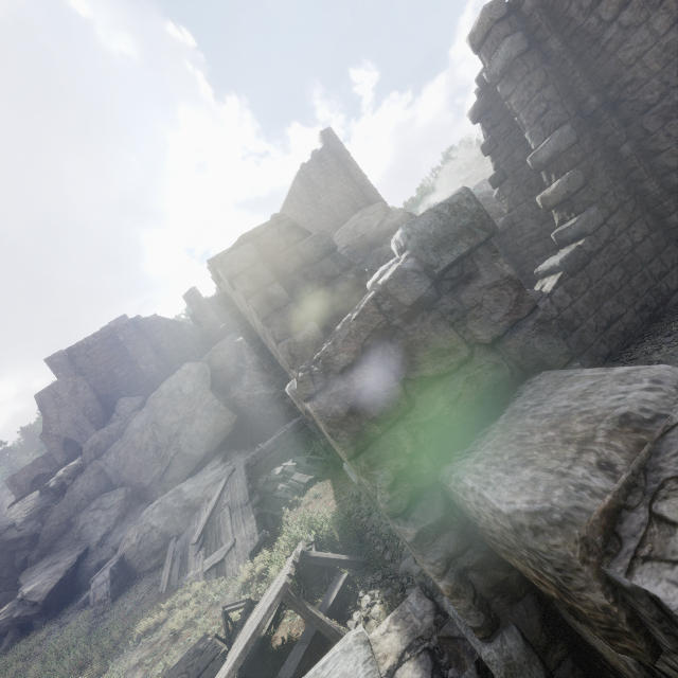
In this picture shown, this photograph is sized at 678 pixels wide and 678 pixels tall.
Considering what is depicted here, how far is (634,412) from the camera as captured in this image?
1.05 metres

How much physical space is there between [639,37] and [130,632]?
17692 mm

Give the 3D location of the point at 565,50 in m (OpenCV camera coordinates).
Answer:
(5.20, -6.63, 7.79)

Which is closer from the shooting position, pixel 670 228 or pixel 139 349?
pixel 670 228

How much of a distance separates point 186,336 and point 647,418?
94.4 ft

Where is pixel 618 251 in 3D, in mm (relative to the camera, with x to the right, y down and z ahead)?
(6449, -2019, 7832)

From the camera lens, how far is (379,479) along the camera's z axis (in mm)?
1511

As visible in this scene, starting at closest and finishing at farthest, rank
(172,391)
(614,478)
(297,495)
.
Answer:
(614,478) → (297,495) → (172,391)

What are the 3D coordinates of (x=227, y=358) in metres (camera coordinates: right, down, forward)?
(-7.31, 1.28, 22.17)

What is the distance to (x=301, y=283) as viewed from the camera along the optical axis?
632cm

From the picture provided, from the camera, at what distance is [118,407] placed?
2298 centimetres

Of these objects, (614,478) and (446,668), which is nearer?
(614,478)

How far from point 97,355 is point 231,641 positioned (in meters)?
25.4

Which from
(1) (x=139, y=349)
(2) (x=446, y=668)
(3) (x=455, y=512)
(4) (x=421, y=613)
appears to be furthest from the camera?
(1) (x=139, y=349)

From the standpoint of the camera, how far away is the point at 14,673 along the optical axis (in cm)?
1052

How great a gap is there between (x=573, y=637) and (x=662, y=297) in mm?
9387

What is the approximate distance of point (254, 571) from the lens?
7840mm

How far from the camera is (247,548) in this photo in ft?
28.2

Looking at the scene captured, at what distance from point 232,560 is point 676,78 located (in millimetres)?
14541

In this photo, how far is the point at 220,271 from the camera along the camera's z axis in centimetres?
600

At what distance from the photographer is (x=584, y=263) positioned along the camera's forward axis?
7.55 meters

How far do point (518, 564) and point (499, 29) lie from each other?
427 inches

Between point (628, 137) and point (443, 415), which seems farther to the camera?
point (628, 137)
